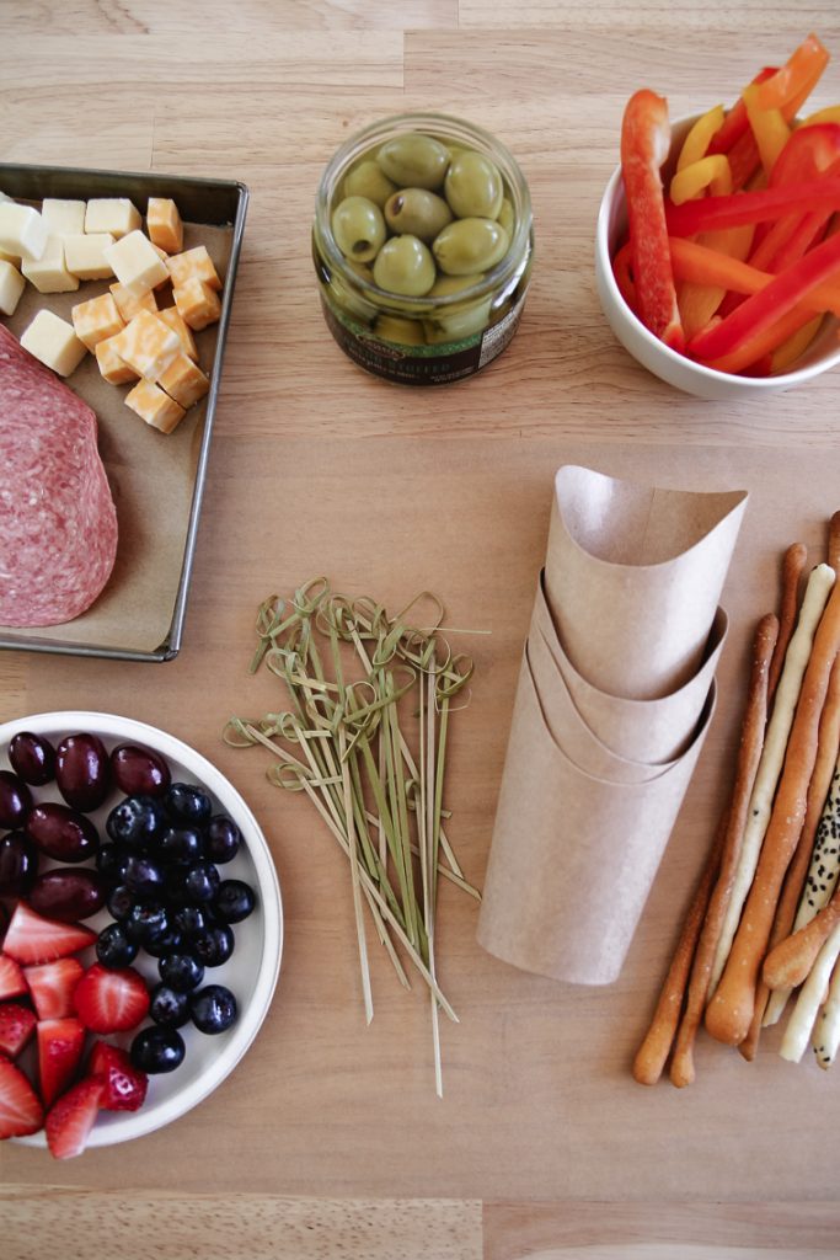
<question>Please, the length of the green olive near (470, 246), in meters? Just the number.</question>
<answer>0.022</answer>
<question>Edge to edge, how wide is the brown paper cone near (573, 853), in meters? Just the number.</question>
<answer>0.051</answer>
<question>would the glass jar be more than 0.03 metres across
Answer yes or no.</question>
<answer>Yes.</answer>
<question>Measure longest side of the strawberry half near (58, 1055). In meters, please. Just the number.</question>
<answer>0.027</answer>
